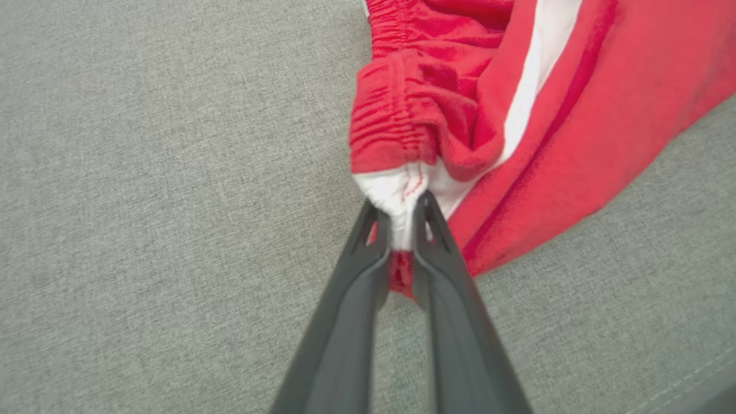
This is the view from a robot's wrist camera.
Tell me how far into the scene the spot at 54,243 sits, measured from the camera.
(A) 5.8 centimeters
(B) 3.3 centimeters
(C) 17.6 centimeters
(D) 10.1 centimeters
(C) 17.6 centimeters
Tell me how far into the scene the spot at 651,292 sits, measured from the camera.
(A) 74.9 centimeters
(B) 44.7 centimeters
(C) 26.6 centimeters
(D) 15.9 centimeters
(D) 15.9 centimeters
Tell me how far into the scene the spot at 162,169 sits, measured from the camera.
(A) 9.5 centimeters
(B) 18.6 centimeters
(B) 18.6 centimeters
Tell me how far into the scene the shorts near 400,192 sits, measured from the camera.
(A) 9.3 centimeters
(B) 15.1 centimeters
(A) 9.3 centimeters
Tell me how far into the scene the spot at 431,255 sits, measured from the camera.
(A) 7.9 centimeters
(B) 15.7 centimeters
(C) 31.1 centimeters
(A) 7.9 centimeters
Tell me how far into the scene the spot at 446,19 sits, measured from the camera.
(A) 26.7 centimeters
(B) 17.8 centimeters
(B) 17.8 centimeters
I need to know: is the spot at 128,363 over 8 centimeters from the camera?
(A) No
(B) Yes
(B) Yes
